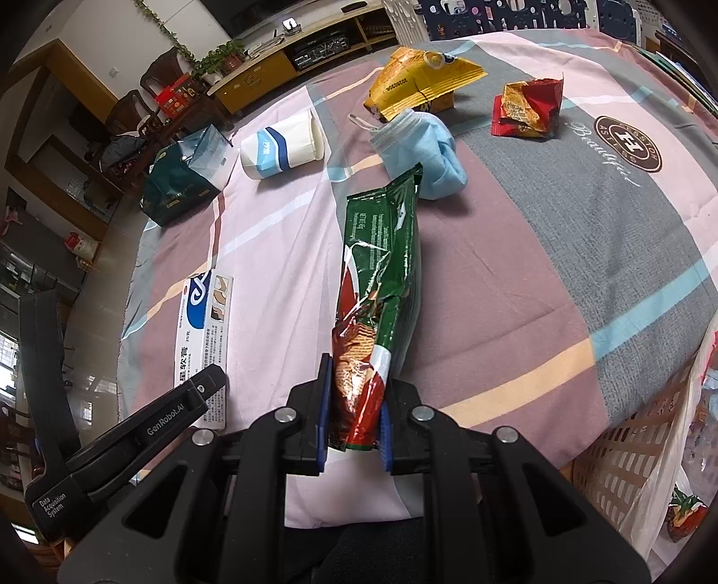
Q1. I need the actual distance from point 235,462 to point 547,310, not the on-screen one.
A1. About 15.7 centimeters

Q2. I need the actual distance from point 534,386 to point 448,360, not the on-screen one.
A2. About 5.0 centimeters

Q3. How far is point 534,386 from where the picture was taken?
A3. About 11.2 centimeters

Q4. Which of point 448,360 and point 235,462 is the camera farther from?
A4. Point 448,360

